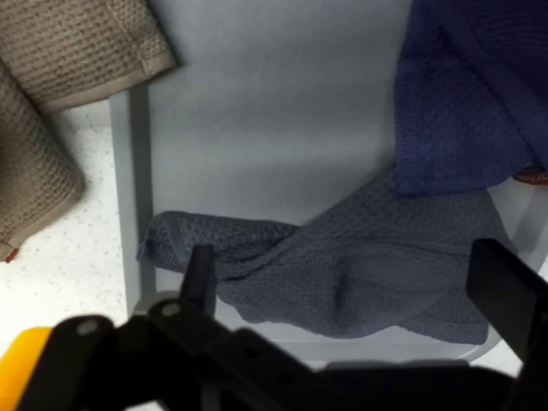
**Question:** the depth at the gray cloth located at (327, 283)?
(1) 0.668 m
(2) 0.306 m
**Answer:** 2

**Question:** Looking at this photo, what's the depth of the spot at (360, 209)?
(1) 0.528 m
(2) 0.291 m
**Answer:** 2

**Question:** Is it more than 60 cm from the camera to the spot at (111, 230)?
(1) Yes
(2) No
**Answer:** 2

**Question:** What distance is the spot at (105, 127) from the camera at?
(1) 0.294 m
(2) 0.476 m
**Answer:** 1

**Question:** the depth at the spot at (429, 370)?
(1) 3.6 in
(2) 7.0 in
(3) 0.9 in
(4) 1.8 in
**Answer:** 1

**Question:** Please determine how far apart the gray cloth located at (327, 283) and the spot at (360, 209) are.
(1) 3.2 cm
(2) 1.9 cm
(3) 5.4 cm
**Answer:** 3

